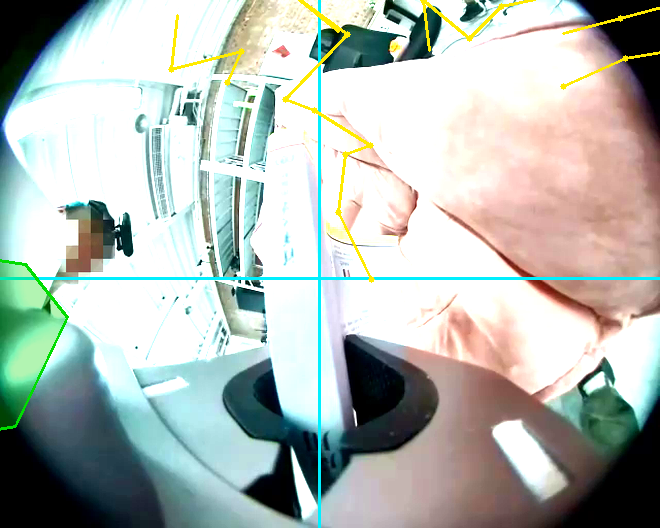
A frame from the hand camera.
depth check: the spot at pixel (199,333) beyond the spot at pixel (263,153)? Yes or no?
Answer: Yes
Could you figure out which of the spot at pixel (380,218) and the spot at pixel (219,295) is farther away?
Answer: The spot at pixel (219,295)
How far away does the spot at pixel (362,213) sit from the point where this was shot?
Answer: 0.45 m
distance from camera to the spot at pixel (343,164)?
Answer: 0.39 m
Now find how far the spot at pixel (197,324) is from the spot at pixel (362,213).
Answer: 5.51 m
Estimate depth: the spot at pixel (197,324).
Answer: 3.62 m
